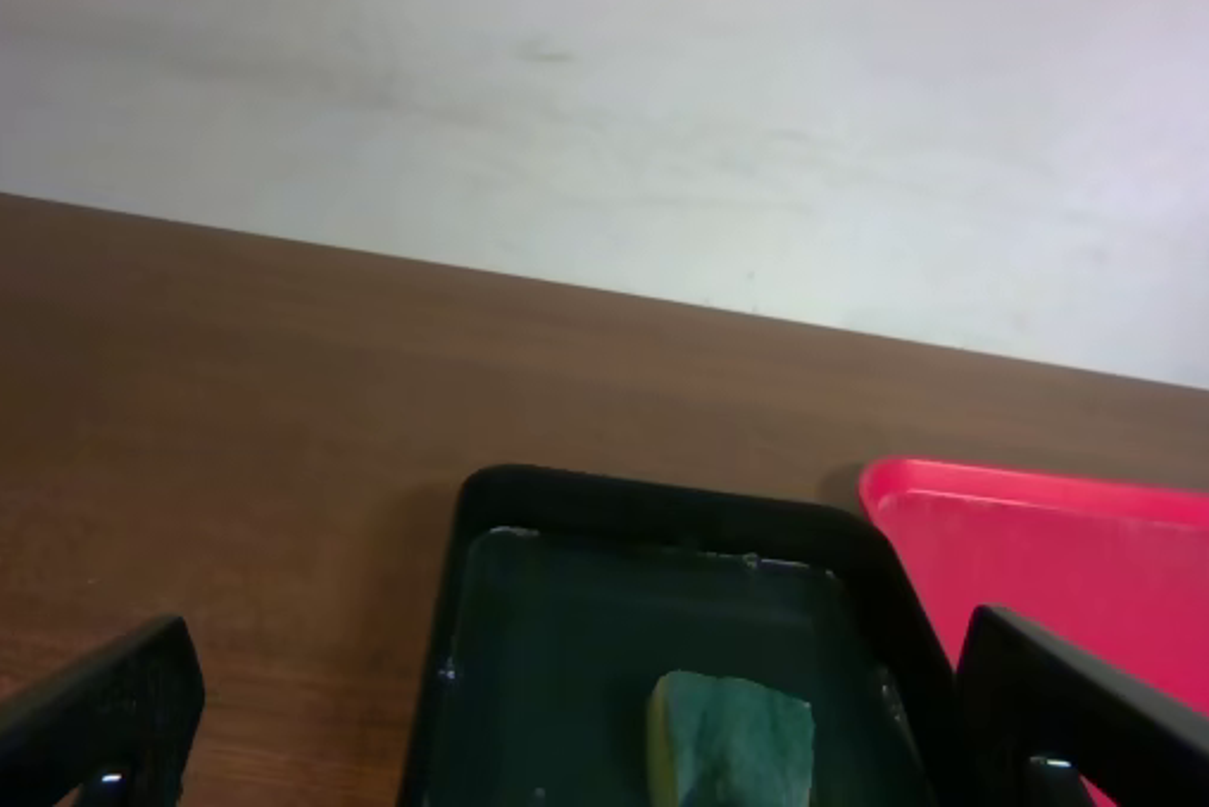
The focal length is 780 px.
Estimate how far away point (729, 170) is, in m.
0.586
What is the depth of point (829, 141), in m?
0.573
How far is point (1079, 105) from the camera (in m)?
0.554
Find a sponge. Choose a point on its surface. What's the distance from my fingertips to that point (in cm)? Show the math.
Where the fingertips would meet: at (577, 654), depth ≈ 9.5 cm
Sponge: at (729, 727), depth ≈ 25.7 cm
Forward = object depth - fingertip depth = 25.7 - 9.5 = 16.2 cm
Right of the fingertips ≈ 4.9 cm
Down from the fingertips ≈ 8.2 cm
Straight-line distance = √(forward² + right² + down²) = √(16.2² + 4.9² + 8.2²) = 18.8 cm
